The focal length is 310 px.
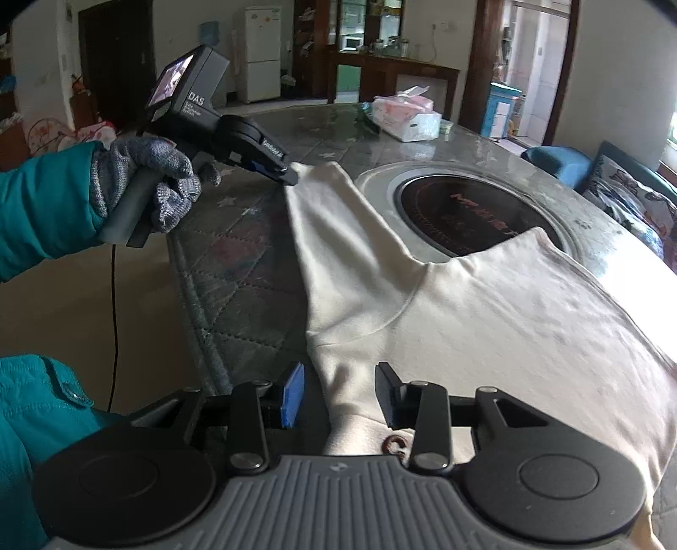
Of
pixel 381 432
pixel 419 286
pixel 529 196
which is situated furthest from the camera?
pixel 529 196

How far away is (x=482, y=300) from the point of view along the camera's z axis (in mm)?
245

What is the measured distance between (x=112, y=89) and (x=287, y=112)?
4072 millimetres

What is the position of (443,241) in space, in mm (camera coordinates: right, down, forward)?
(108, -55, 316)

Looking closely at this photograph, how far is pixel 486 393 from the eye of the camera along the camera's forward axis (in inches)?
3.27

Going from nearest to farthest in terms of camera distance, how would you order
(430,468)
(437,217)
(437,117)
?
1. (430,468)
2. (437,217)
3. (437,117)

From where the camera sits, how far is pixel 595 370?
0.195 metres

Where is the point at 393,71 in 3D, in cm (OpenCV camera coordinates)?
(38.3, -162.0, 184.3)

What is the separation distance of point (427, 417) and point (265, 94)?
182.65 inches

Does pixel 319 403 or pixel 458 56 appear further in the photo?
pixel 458 56

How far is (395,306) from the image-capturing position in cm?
23.1

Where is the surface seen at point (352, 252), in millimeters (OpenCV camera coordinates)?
(10, -36, 278)

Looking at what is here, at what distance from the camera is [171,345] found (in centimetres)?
99.6

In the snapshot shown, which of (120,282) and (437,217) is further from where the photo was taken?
(120,282)

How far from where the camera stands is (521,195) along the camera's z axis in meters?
0.432

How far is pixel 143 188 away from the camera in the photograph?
0.715 ft

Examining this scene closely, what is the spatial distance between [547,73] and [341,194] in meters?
4.671

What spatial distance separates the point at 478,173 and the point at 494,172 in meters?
0.045

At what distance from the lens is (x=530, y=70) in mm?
2798

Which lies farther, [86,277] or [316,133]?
[86,277]

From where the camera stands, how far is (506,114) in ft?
9.372

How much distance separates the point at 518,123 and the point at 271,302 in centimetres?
464.1

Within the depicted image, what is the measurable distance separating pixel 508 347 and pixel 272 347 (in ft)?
0.571
